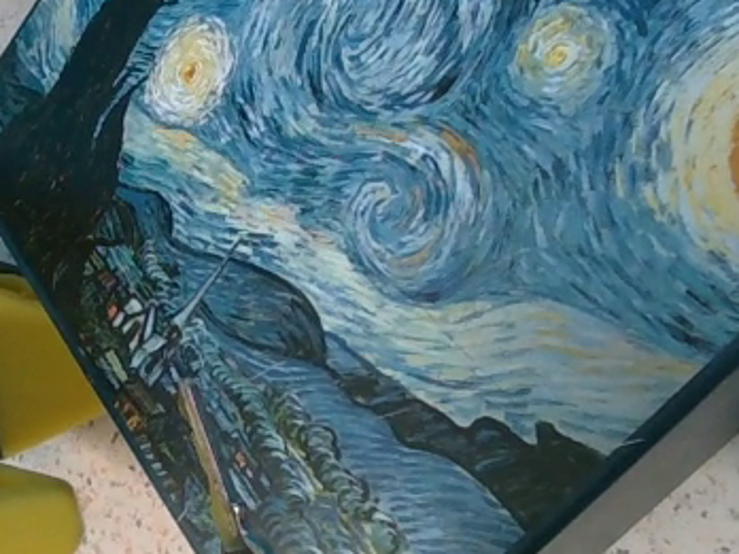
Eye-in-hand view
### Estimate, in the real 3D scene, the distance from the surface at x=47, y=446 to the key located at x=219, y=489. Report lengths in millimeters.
about 153 mm

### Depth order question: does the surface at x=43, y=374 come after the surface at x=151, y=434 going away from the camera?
yes

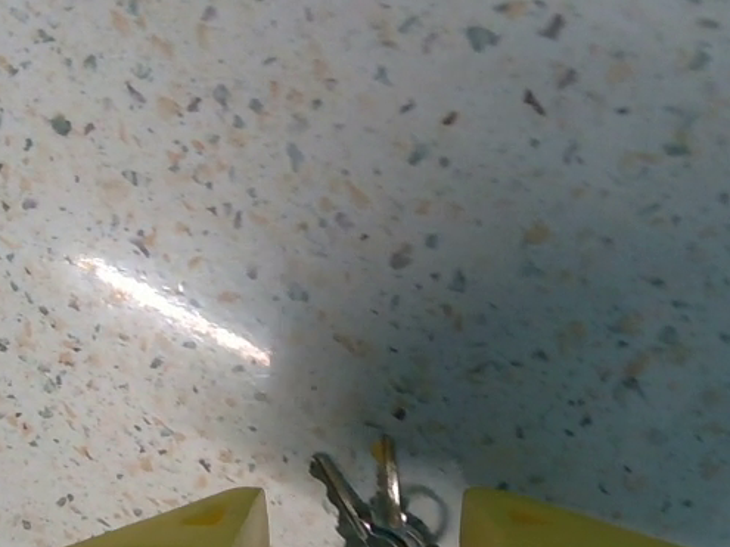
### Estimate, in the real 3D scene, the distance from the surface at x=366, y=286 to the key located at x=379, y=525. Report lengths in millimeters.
about 46 mm

